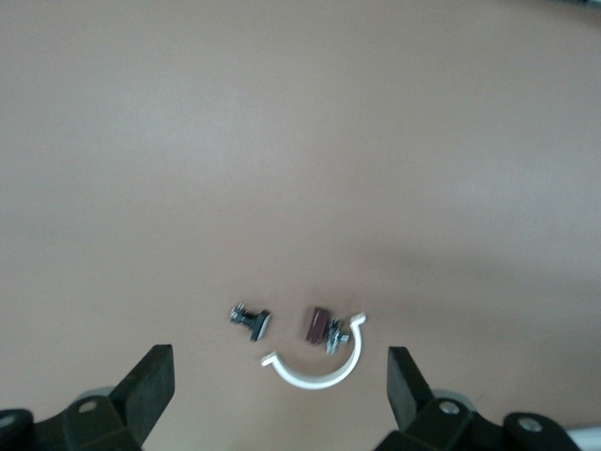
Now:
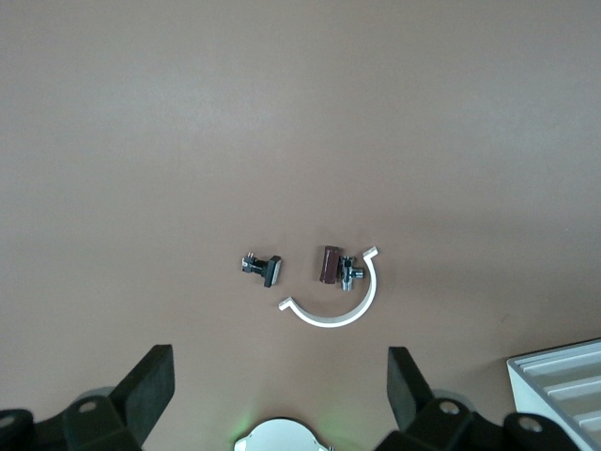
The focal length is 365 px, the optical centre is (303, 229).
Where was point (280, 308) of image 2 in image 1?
[263, 364]
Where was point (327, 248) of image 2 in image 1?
[316, 309]
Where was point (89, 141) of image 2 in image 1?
[99, 177]
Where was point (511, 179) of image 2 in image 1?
[498, 265]
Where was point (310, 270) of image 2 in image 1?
[297, 328]
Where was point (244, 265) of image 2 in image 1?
[234, 315]
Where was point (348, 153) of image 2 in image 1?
[348, 221]
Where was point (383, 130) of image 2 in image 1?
[383, 204]
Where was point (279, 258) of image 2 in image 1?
[269, 313]
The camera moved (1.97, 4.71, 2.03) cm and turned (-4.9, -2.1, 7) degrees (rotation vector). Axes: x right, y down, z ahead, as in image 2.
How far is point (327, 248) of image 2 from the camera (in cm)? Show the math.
In image 1: (316, 309)
Lens distortion: small
With the camera's turn undone = (316, 309) rotated by (4.9, 2.1, -7) degrees = (337, 274)
Parallax in y = 274 - 248 = 26 px
Pixels from centre = 274 - 229 = 45 px
Depth = (focal length * move down - pixels from centre * move ahead) / parallax = (365 * 4.71 - 45 * 2.03) / 26 = (1719.15 - 91.35) / 26 = 1627.8 / 26 = 62.6 cm
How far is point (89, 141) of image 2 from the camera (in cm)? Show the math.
In image 1: (99, 177)
Lens distortion: small
With the camera's turn undone = (99, 177) rotated by (4.9, 2.1, -7) degrees = (107, 171)
Parallax in y = 171 - 141 = 30 px
Pixels from centre = 171 - 229 = -58 px
Depth = (focal length * move down - pixels from centre * move ahead) / parallax = (365 * 4.71 - (-58) * 2.03) / 30 = (1719.15 - (-117.74)) / 30 = 1836.89 / 30 = 61.2 cm
